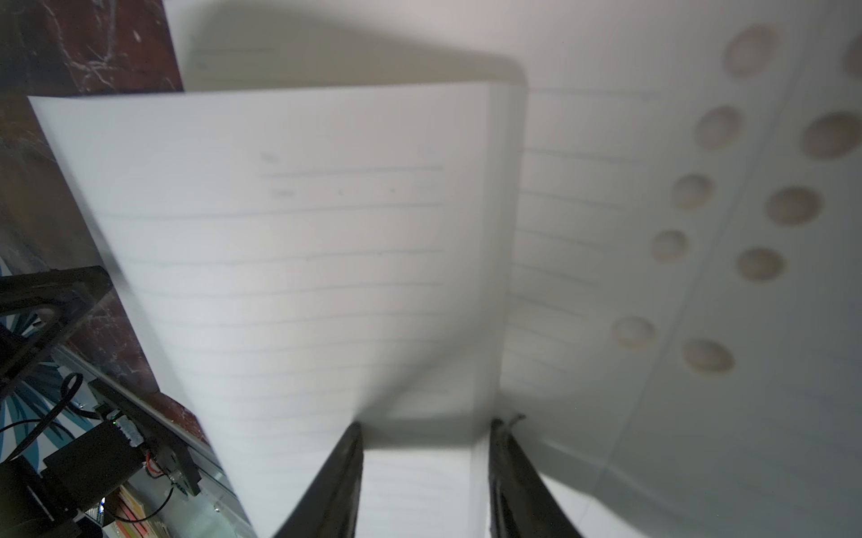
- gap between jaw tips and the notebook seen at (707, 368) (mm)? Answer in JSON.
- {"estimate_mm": 73}
